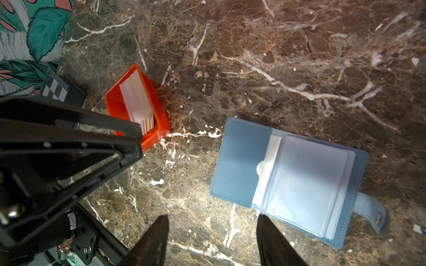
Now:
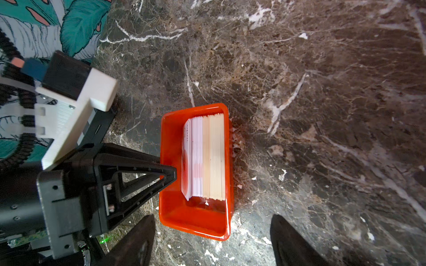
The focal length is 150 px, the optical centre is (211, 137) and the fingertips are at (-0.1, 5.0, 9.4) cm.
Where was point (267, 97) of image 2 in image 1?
[189, 44]
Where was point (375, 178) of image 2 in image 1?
[247, 68]
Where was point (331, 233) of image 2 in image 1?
[232, 109]
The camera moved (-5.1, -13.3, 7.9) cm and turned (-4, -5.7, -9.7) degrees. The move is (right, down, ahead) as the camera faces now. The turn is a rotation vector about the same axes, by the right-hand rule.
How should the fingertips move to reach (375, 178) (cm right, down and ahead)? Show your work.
Match in image 1: (247, 68)
Lens distortion: small, but non-square pixels can throw off triangulation
Depth ≈ 13.1 cm
Right of the camera ≈ 14.5 cm
Down from the camera ≈ 3.3 cm
Offset = (right, down, depth) - fingertips = (14.5, 3.3, 13.1) - (-0.1, 5.0, 9.4) = (14.6, -1.7, 3.7) cm
Is that point where the fingertips would close? no
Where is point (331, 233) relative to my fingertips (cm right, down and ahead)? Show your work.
Match in image 1: (232, 109)
Lens distortion: small
With the camera's turn undone = (232, 109) rotated by (4, 5.7, 9.7) degrees = (253, 103)
Parallax in y = 103 - 233 = -130 px
Pixels from centre = 103 - 137 = -34 px
Depth = (focal length · move down - pixels from centre · move ahead) / parallax = (150 · (-13.3) - (-34) · 7.9) / (-130) = (-1995 - (-268.6)) / (-130) = -1726.4 / (-130) = 13.3 cm
Right of the camera ≈ 10.7 cm
Down from the camera ≈ 8.0 cm
Offset = (right, down, depth) - fingertips = (10.7, 8.0, 13.3) - (-0.1, 5.0, 9.4) = (10.8, 3.0, 3.9) cm
Is that point where the fingertips would close? no
